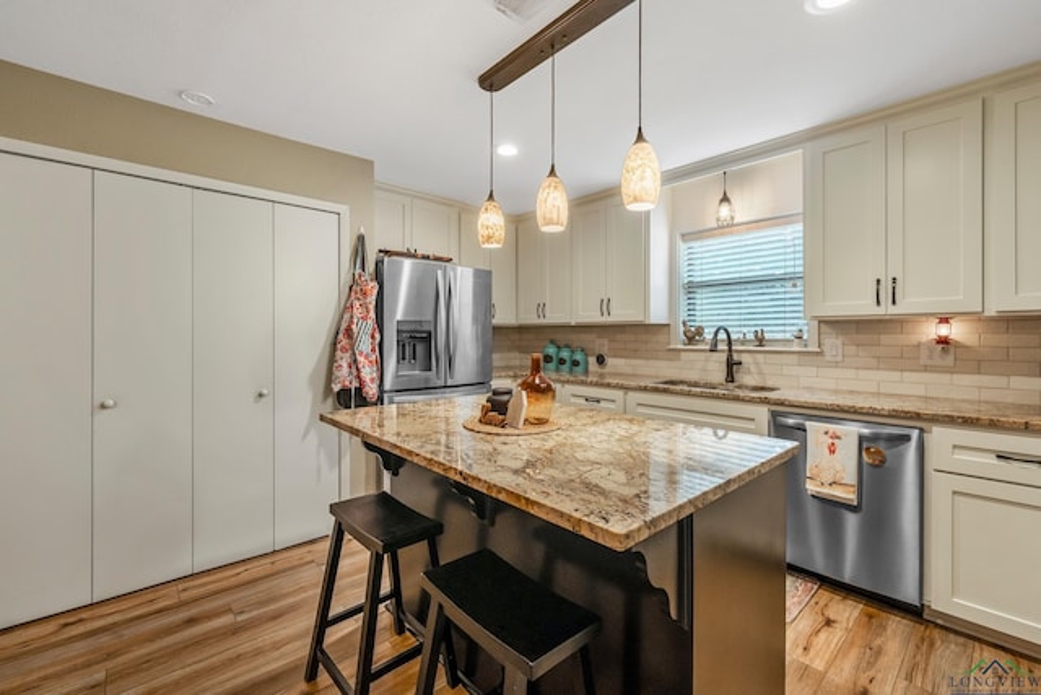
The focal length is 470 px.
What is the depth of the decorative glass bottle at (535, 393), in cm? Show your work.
Endpoints: (533, 353), (544, 424)
Real size ≈ 25.8 cm
Apparent size = √((544 - 533)² + (424 - 353)²) = 72 px
Depth = focal length × real size / apparent size = 470 × 25.8 / 72 = 168.4 cm
